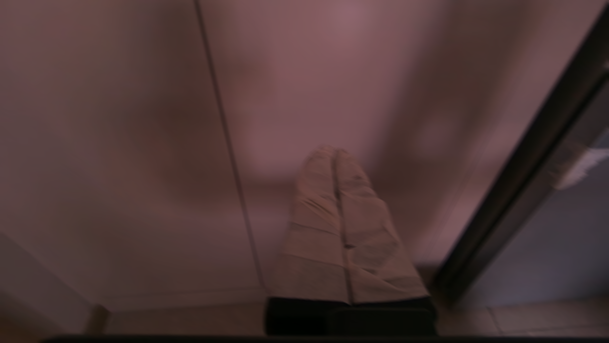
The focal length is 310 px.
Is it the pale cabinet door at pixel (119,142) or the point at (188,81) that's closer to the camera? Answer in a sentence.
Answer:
The nearer one is the point at (188,81).
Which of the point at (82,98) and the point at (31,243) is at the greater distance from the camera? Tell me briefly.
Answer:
The point at (31,243), by depth.
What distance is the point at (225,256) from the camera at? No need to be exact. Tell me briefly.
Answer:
77 cm.
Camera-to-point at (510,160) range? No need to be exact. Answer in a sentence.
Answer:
The camera is 61 cm from the point at (510,160).
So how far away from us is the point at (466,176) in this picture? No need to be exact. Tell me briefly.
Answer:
62 cm, roughly.
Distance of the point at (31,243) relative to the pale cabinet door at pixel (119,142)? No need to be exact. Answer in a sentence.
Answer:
That's roughly 40 cm.
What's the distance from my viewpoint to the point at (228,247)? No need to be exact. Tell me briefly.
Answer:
74 cm, roughly.
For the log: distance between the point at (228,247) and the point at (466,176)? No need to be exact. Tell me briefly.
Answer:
roughly 55 cm
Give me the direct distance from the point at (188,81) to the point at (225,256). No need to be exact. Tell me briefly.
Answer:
48 cm
